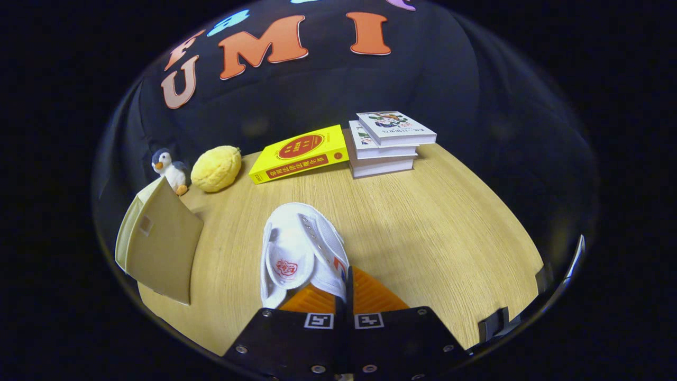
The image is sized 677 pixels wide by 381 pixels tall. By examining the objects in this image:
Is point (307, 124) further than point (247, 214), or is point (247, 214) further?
point (307, 124)

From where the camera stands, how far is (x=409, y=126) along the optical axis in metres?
0.409

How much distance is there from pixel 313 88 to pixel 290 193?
0.472 m

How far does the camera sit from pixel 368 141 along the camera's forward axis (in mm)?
409

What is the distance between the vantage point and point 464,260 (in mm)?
200

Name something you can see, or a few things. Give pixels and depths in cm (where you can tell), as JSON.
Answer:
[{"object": "beige storage box", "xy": [158, 248]}, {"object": "wooden table", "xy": [423, 222], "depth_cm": 27.7}, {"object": "white shoe", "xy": [303, 251], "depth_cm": 12.9}, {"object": "yellow plush ball", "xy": [216, 168], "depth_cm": 37.4}, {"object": "yellow book", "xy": [298, 153], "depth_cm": 41.4}, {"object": "small penguin toy", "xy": [169, 170]}]

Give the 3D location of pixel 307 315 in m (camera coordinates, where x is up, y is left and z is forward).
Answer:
(-0.067, 0.018, 0.065)

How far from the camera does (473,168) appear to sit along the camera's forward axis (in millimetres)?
800

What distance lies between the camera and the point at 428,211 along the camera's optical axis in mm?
294

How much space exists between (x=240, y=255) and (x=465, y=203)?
45.0 cm

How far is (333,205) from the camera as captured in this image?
0.346 metres

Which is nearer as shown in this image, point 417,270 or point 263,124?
point 417,270

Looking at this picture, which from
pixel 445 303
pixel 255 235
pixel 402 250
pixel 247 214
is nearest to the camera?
pixel 445 303

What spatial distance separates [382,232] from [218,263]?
31.7 cm

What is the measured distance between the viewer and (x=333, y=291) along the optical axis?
10.0 cm

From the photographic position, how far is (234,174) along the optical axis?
433 millimetres

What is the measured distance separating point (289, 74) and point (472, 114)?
845 mm

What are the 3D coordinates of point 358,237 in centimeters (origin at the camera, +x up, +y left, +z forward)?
(-7.5, -2.5, 27.4)
